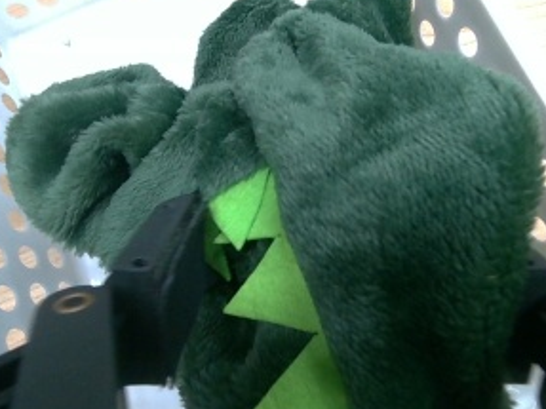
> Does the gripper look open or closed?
It looks open, with dark parts set well apart at the left and right edges.
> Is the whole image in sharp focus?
No, the fabric is fairly clear, but the dark gripper part at the lower left is blurry.
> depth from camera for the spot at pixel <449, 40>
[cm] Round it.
12 cm
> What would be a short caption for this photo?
Green plush item in a perforated basket
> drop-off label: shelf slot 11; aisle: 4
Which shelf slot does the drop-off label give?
The drop-off label gives shelf slot 11.
